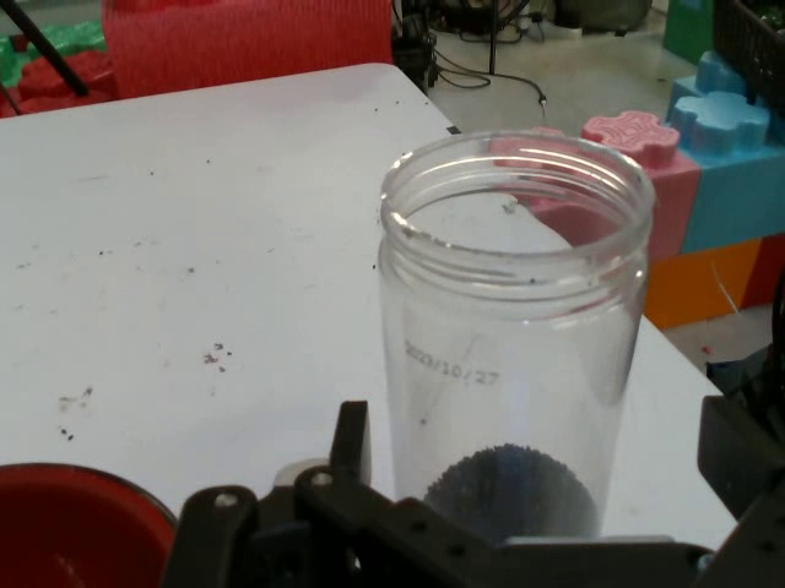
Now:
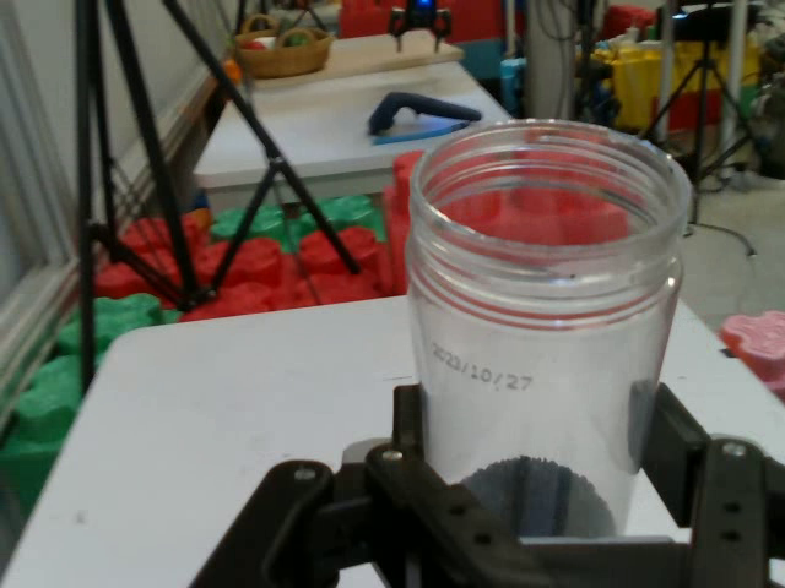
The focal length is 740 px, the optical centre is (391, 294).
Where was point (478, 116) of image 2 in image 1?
out of view
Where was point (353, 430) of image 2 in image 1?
[28, 232]
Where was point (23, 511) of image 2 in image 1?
out of view
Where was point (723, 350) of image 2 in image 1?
[452, 127]
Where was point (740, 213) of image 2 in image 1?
[534, 62]
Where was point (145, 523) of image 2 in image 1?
out of view
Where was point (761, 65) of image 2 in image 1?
out of view
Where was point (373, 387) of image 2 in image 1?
[62, 190]
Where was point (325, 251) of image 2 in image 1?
[50, 76]
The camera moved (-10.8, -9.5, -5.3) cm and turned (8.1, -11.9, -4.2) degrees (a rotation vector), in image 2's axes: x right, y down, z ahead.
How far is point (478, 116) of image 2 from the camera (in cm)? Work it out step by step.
Same point in image 1: out of view, so can't triangulate
Estimated depth: about 141.7 cm
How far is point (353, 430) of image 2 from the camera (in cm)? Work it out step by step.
Same point in image 1: (28, 232)
Lens distortion: small
Corrected for the turn = (28, 232) rotated by (-8.1, 11.9, 4.2) degrees = (206, 319)
Parallax in x = 206 - 353 = -147 px
Pixels from centre = 206 - 391 = -185 px
Depth = (focal length * move right - pixels from centre * move ahead) / parallax = (740 * (-10.8) - (-185) * (-5.3)) / (-147) = (-7992 - 980.5) / (-147) = -8972.5 / (-147) = 61.0 cm
